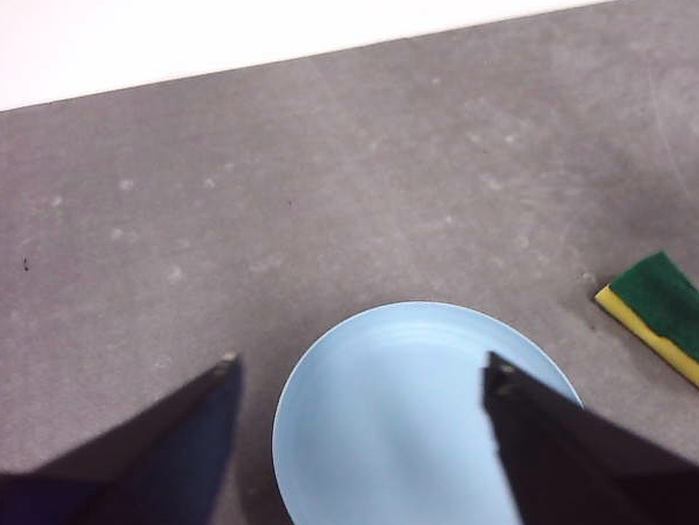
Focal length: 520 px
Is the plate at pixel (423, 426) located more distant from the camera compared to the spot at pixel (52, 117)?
Nope
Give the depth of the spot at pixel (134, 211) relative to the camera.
Roughly 51.2 centimeters
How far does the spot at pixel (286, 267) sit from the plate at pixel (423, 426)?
Roughly 18.5 centimeters
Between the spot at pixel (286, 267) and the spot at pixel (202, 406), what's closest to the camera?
The spot at pixel (202, 406)
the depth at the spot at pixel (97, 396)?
Roughly 37.6 centimeters
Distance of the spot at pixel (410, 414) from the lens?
Roughly 36.1 centimeters
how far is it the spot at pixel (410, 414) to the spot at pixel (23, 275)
Roughly 34.6 centimeters
